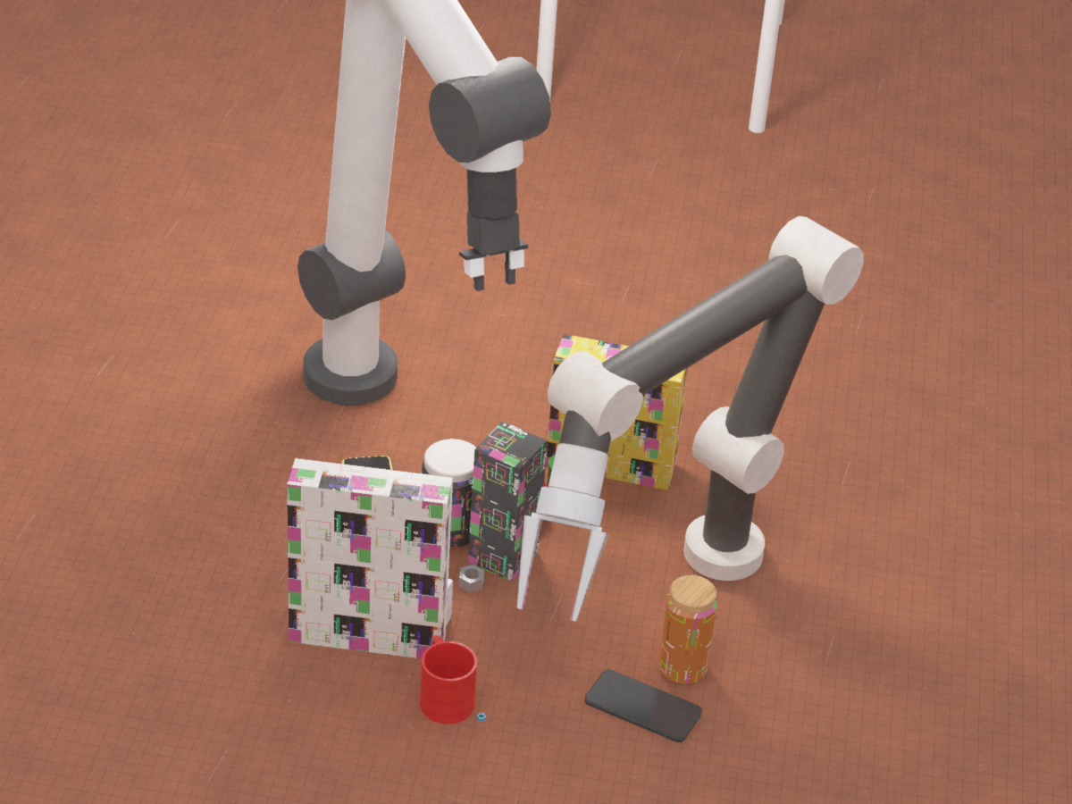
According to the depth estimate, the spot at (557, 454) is 307 centimeters from the camera.
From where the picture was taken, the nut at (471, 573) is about 327 centimeters away.
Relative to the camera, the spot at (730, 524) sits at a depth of 326 centimeters.
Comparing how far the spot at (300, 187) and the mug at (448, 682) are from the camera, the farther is the spot at (300, 187).
